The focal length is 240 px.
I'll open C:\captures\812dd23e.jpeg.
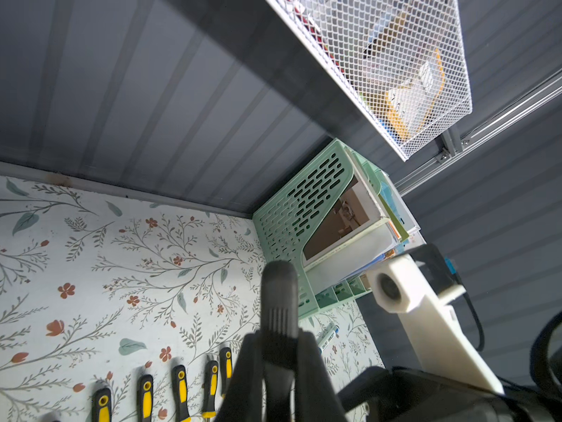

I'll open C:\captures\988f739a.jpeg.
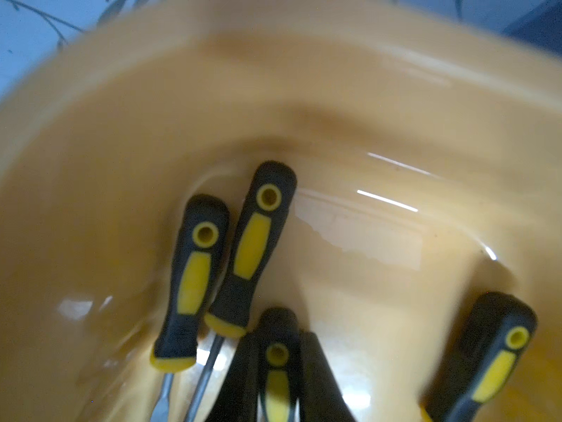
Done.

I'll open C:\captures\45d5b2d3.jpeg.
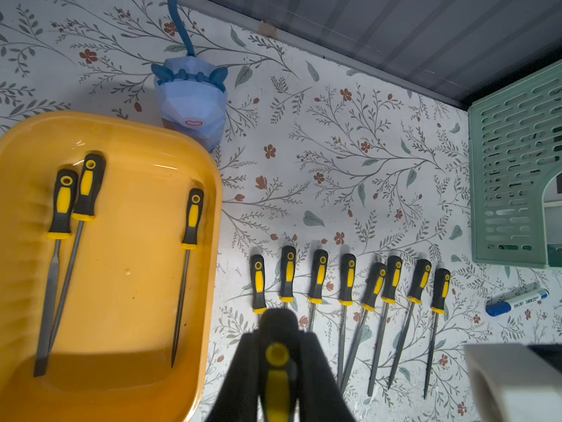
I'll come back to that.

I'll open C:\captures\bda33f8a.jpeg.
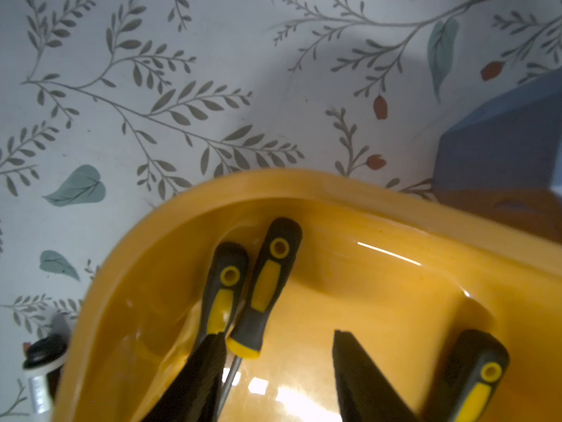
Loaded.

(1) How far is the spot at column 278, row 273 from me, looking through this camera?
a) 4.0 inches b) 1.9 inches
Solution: a
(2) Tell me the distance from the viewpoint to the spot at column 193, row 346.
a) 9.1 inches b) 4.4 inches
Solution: b
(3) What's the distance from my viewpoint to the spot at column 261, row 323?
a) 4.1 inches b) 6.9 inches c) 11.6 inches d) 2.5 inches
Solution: a
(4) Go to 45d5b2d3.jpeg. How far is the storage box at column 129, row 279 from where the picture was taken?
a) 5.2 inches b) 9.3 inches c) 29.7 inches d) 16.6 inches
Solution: b
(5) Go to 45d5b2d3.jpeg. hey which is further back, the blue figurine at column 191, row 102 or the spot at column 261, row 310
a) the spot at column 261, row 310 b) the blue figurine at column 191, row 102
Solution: a
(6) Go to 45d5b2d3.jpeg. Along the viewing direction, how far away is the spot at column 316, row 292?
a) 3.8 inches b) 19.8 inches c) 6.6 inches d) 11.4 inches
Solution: d
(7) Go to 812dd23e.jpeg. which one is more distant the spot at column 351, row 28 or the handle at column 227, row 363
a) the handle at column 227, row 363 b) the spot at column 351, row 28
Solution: a
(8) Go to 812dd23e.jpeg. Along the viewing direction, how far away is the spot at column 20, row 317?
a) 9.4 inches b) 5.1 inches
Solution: a
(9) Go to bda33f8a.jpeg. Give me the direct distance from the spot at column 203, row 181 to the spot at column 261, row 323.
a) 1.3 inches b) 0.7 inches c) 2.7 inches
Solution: c
